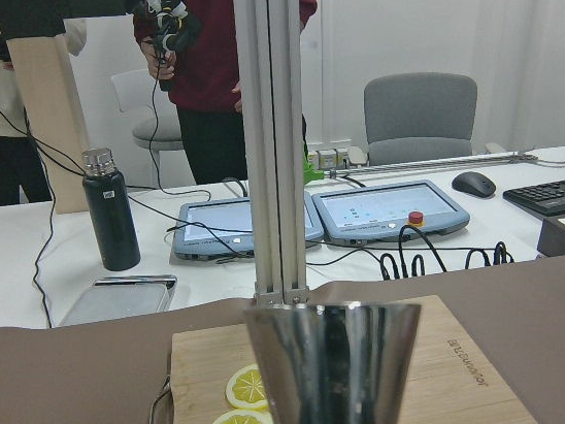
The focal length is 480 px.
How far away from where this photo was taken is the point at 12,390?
511 mm

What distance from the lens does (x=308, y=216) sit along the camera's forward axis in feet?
3.33

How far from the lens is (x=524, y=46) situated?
2.29m

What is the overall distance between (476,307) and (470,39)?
7.712 ft

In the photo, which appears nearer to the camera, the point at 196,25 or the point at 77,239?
the point at 77,239

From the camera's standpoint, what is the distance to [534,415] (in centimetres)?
44.4

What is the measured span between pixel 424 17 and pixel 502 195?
1667 millimetres

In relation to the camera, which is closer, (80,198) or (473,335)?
(473,335)

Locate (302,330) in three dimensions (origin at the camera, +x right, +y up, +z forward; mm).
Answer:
(5, -30, 121)

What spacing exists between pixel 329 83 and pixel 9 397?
228.4 cm

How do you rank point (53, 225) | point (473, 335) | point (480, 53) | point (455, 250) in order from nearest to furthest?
point (473, 335) → point (455, 250) → point (53, 225) → point (480, 53)

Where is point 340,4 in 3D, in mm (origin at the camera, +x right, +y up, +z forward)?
(288, 1021, 2392)

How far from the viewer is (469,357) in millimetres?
496

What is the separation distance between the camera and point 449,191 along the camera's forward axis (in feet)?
3.88

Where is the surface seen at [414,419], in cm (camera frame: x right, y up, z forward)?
(12.1, -19.0, 42.9)

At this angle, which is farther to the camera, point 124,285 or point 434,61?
point 434,61

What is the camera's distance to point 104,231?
881 mm

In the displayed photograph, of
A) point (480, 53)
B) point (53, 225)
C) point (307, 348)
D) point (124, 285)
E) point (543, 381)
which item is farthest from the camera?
point (480, 53)

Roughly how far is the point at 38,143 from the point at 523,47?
2181mm

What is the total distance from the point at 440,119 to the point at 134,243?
1.43 metres

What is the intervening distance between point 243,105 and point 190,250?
477 millimetres

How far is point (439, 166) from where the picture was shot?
1335mm

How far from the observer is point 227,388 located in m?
0.47
